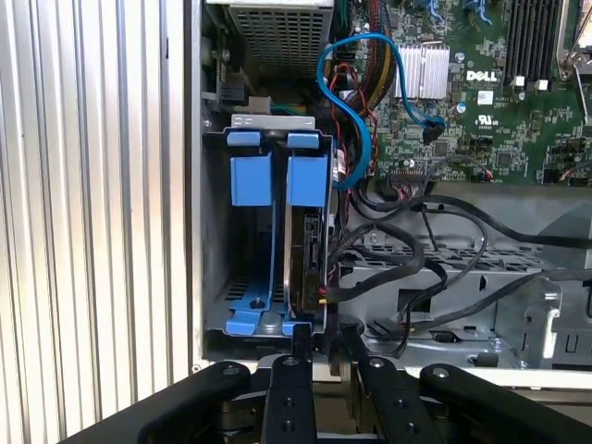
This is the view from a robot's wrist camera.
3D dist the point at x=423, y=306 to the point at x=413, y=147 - 6 inches
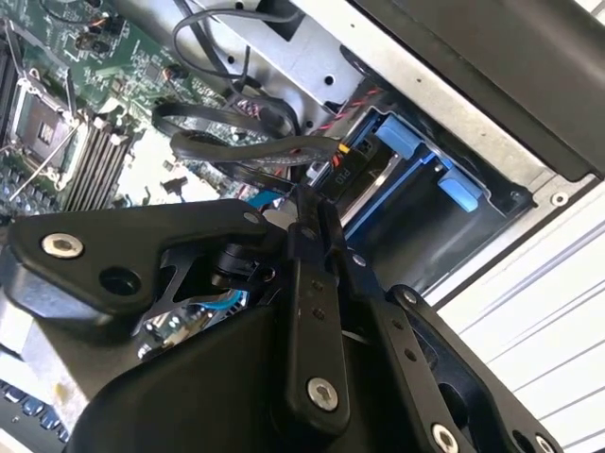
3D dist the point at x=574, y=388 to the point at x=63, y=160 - 21 inches
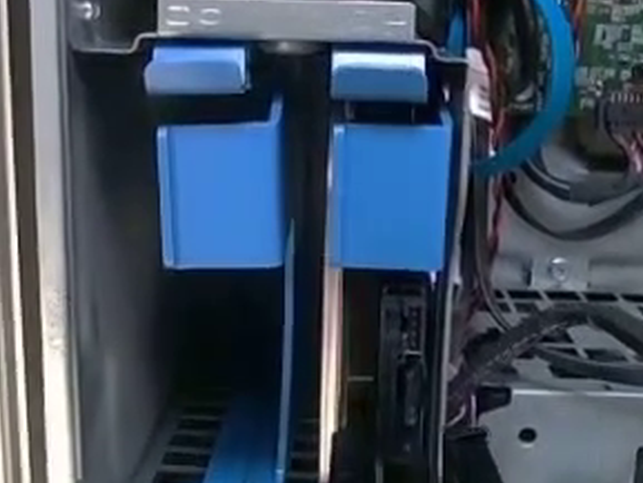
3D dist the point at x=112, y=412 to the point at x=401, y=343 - 3 inches
